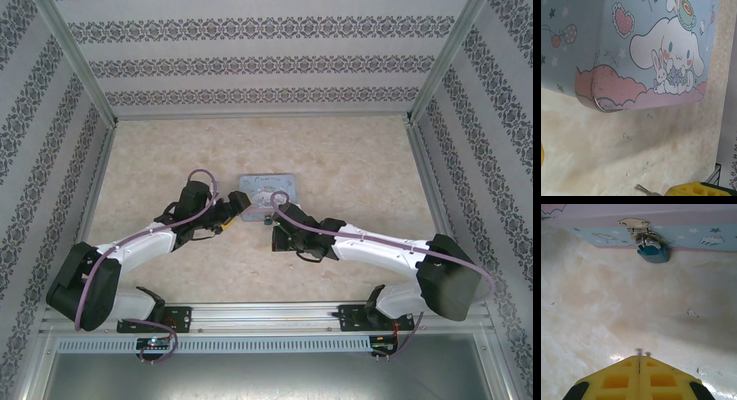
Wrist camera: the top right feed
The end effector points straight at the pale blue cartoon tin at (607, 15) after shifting two centimetres left and five centimetres up.
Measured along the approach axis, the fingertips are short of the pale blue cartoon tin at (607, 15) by three centimetres.
